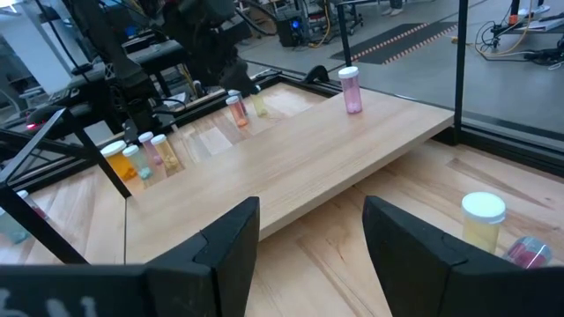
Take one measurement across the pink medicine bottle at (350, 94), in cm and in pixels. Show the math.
Actual size ≈ 6.5 cm
Edges: (347, 67), (352, 113)
Apparent size = sqrt((352 - 347)^2 + (113 - 67)^2) = 46 px
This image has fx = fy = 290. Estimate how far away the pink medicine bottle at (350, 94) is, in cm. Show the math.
Distance = focal length * actual size / apparent size = 290 * 6.5 / 46 = 41.0 cm
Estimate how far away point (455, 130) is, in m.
0.352
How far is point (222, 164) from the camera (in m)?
0.401
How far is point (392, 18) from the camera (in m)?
4.743
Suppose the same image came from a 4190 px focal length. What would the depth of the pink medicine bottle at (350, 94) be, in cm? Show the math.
Distance = focal length * actual size / apparent size = 4190 * 6.5 / 46 = 592.1 cm
